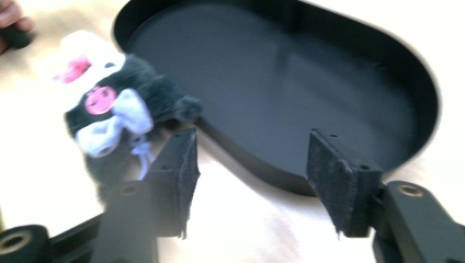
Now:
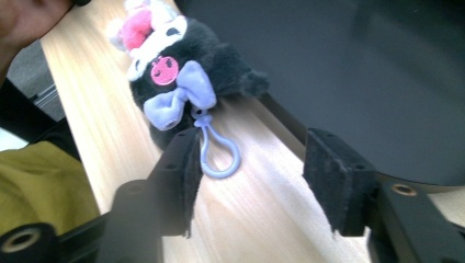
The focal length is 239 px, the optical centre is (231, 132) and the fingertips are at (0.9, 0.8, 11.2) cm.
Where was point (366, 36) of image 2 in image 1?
[286, 71]
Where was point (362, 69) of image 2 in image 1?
[285, 97]
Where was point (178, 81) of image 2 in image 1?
[114, 109]
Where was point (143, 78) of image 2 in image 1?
[78, 108]
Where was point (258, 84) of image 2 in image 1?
[191, 108]
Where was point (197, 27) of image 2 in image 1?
[135, 61]
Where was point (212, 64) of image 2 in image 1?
[148, 92]
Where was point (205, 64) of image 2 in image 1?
[142, 92]
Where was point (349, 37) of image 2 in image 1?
[272, 73]
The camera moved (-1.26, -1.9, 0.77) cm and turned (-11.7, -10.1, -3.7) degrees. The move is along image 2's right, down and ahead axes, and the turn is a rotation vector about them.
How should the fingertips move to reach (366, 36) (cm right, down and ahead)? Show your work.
In image 1: (286, 71)
Lens distortion: small
Without the rotation = (286, 71) rotated by (11.7, 10.1, 3.7) degrees = (346, 15)
Disparity in y = 15 - 36 = -21 px
Pixels from centre = 15 - 132 = -117 px
Depth = (focal length * move down - pixels from centre * move ahead) / disparity = (239 * (-1.9) - (-117) * 0.77) / (-21) = (-454.1 - (-90.09)) / (-21) = -364.01 / (-21) = 17.3 cm
Right of the camera = (x - centre x) * depth / focal length = (366 - 231) * 17.3 / 239 = 9.8 cm
Down from the camera = (y - centre y) * depth / focal length = (36 - 132) * 17.3 / 239 = -6.9 cm
From the fingertips = (right, down, depth) - fingertips = (9.8, -6.9, 17.3) - (0.9, 0.8, 11.2) = (8.9, -7.7, 6.1) cm
Would closing now pinch that exact spot? no
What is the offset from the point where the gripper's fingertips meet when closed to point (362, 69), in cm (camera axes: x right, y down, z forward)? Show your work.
In image 1: (285, 97)
Lens distortion: small
Without the rotation = (285, 97) rotated by (11.7, 10.1, 3.7) degrees = (340, 46)
Disparity in y = 46 - 69 = -23 px
Pixels from centre = 46 - 132 = -86 px
Depth = (focal length * move down - pixels from centre * move ahead) / disparity = (239 * (-1.9) - (-86) * 0.77) / (-23) = (-454.1 - (-66.22)) / (-23) = -387.88 / (-23) = 16.9 cm
Right of the camera = (x - centre x) * depth / focal length = (362 - 231) * 16.9 / 239 = 9.3 cm
Down from the camera = (y - centre y) * depth / focal length = (69 - 132) * 16.9 / 239 = -4.5 cm
From the fingertips = (right, down, depth) - fingertips = (9.3, -4.5, 16.9) - (0.9, 0.8, 11.2) = (8.4, -5.3, 5.7) cm
Would closing now pinch that exact spot? no
